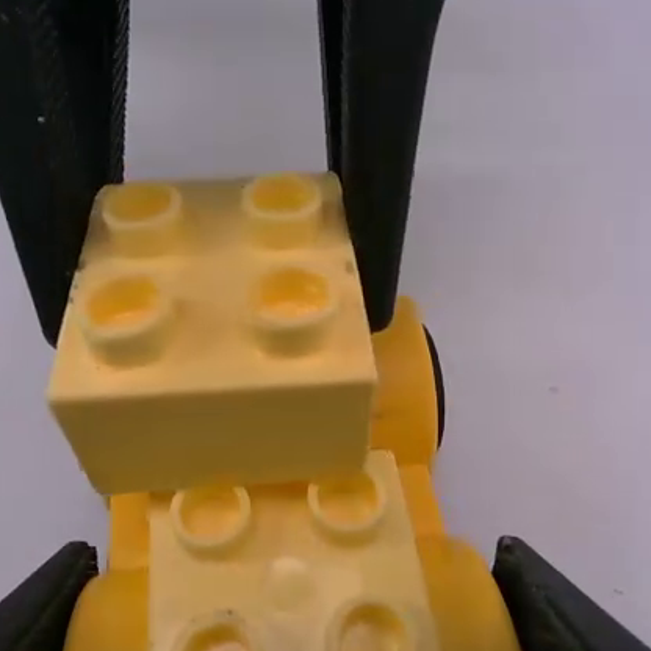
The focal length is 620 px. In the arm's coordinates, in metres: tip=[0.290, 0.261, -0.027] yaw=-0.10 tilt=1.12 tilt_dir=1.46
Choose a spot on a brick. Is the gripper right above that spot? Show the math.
Brick: at (215, 429)
Where the gripper would land: (294, 578)
Error right in the picture ≈ -0.009 m
Error up in the picture ≈ 0.003 m
Picture right, in the arm's axes = (cos(yaw), sin(yaw)) = (cos(-0.10), sin(-0.10)) = (0.995, -0.100)
Picture up, in the arm's axes = (-sin(yaw), cos(yaw)) = (0.100, 0.995)
Move = error right · picture right + error up · picture up = -0.009 · (0.995, -0.100) + 0.003 · (0.100, 0.995) = (-0.009, 0.004) m
Target = tip + move = (0.290, 0.261) + (-0.009, 0.004) = (0.281, 0.265) m
Length of the move = √((-0.009)² + 0.004²) = 0.010 m
Lined up (within 0.02 m)? 0.010 < 0.02, so yes
